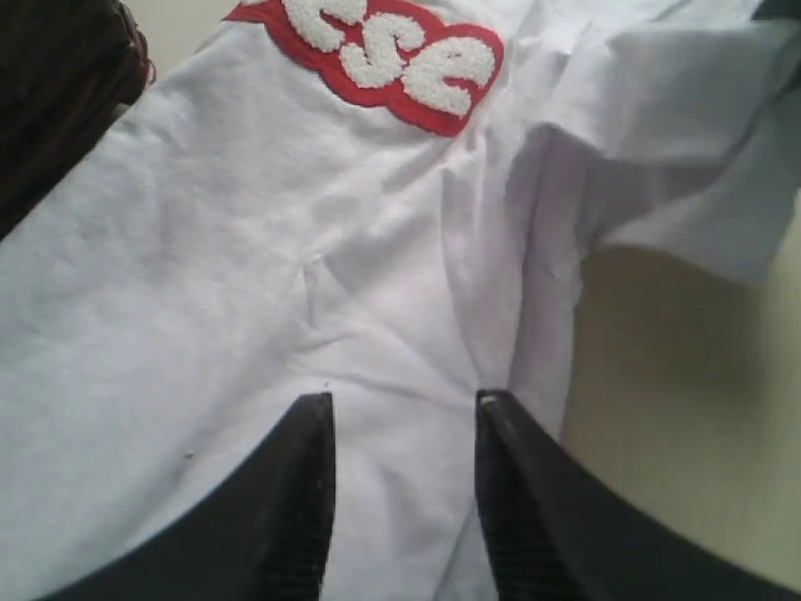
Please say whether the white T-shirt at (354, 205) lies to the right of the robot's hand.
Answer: no
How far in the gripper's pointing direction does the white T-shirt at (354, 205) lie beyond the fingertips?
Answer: 6.4 in
